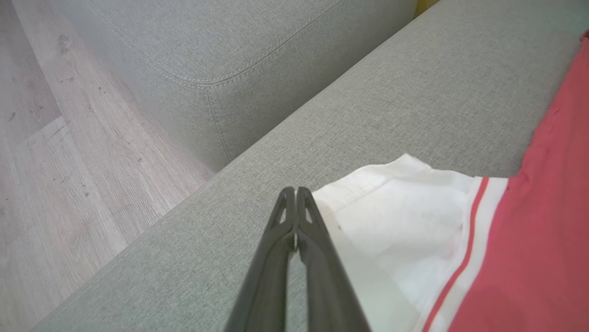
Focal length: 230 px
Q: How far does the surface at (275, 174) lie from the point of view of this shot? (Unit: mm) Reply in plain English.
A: Seen from the camera, the surface at (275, 174) lies at a depth of 187 mm.
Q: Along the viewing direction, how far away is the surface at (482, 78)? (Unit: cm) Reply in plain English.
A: The range from the camera to the surface at (482, 78) is 20.5 cm.
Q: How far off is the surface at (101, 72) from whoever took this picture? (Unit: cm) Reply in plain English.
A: Along the camera's viewing axis, the surface at (101, 72) is 74.2 cm out.
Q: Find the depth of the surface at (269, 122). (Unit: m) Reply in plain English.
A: The surface at (269, 122) sits 0.320 m from the camera.
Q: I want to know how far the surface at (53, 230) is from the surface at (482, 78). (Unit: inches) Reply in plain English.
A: Between the surface at (53, 230) and the surface at (482, 78), the distance is 35.1 in.
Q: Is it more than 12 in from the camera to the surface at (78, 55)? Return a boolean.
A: true
